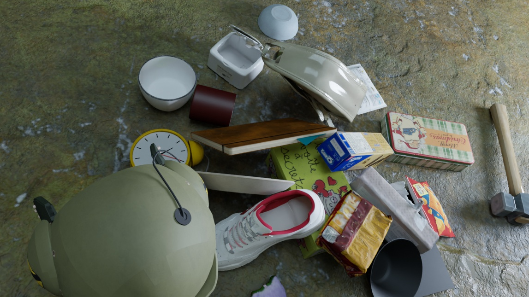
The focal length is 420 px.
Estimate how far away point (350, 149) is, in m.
0.82
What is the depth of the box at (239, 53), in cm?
93.0
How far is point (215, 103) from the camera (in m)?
0.85
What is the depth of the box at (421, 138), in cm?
97.1
